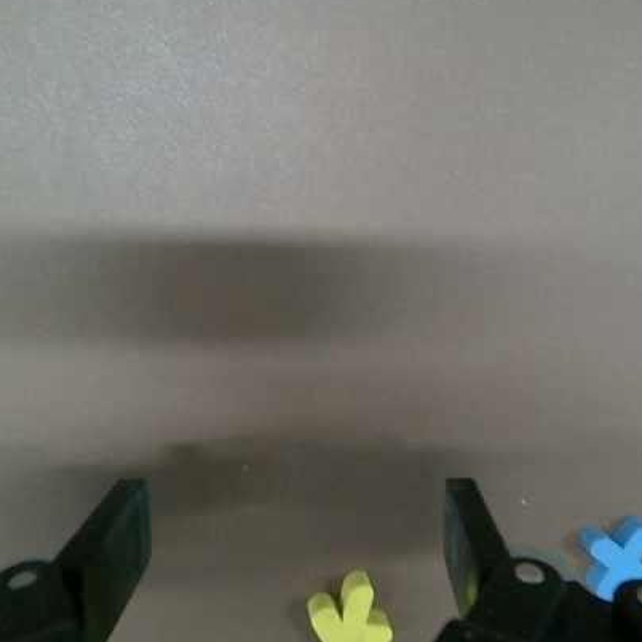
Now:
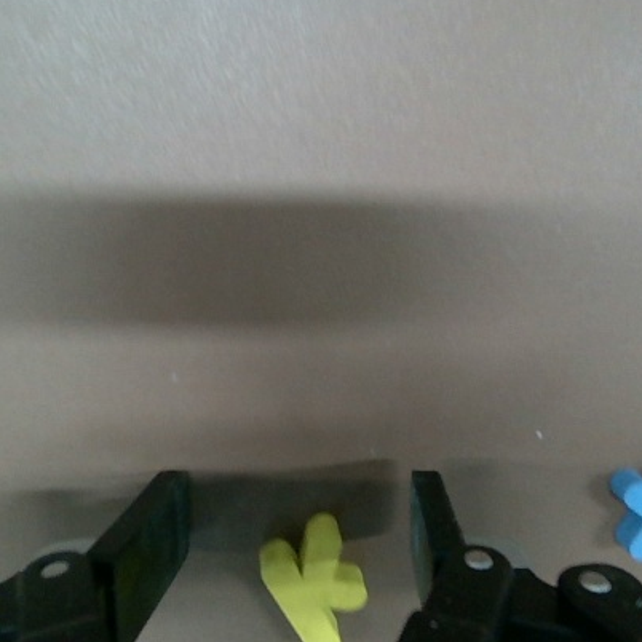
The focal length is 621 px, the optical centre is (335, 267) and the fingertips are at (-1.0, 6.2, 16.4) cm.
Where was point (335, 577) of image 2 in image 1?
[368, 622]
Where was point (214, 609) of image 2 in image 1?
out of view
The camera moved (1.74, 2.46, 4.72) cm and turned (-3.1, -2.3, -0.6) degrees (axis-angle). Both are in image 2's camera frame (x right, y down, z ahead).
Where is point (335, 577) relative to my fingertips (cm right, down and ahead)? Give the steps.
In image 1: (368, 622)
Lens distortion: small
Corrected for the turn = (368, 622) rotated by (3.1, 2.3, 0.6) degrees = (388, 580)
Shift in x = 388 - 335 = 53 px
Pixels from centre = 388 - 335 = 53 px
Depth = (focal length × move right - pixels from centre × move ahead) / shift = (621 × 1.74 - 53 × 4.72) / 53 = (1080.54 - 250.16) / 53 = 830.38 / 53 = 15.7 cm
Right of the camera = (x - centre x) × depth / focal length = (335 - 335) × 15.7 / 621 = 0.0 cm
Down from the camera = (y - centre y) × depth / focal length = (577 - 267) × 15.7 / 621 = 7.8 cm
From the fingertips = (right, down, depth) - fingertips = (0.0, 7.8, 15.7) - (-1.0, 6.2, 16.4) = (1.0, 1.6, -0.7) cm
Between the fingers? maybe
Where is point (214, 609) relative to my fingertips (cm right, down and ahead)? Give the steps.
In image 1: out of view, so can't triangulate
Depth by eye ≈ 15.8 cm
Right of the camera = (x - centre x) × depth / focal length = (214 - 335) × 15.8 / 621 = -3.1 cm
Down from the camera = (y - centre y) × depth / focal length = (609 - 267) × 15.8 / 621 = 8.7 cm
From the fingertips = (right, down, depth) - fingertips = (-3.1, 8.7, 15.8) - (-1.0, 6.2, 16.4) = (-2.1, 2.5, -0.6) cm
Between the fingers? no
